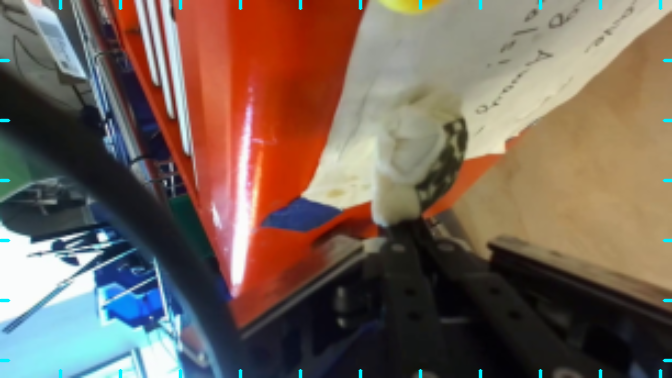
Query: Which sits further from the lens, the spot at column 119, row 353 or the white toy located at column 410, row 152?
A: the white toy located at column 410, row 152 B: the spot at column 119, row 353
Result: B
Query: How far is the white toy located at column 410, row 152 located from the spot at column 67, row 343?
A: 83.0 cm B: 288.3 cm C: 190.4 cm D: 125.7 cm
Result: B
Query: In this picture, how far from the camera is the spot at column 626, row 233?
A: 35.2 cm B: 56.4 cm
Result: A
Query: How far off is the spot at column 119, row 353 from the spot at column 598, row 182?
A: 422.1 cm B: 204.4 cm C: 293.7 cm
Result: C
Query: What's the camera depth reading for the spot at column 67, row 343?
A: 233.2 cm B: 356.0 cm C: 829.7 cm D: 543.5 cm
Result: A
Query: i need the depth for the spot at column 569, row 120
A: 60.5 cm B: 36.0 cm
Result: B
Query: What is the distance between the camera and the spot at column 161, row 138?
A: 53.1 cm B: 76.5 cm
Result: A
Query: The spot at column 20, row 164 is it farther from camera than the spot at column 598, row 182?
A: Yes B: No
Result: A
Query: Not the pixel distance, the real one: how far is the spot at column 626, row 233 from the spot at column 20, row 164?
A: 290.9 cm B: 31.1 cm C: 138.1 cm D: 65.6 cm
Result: C
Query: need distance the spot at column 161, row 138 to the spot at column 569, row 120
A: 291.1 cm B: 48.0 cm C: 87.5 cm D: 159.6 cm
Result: B
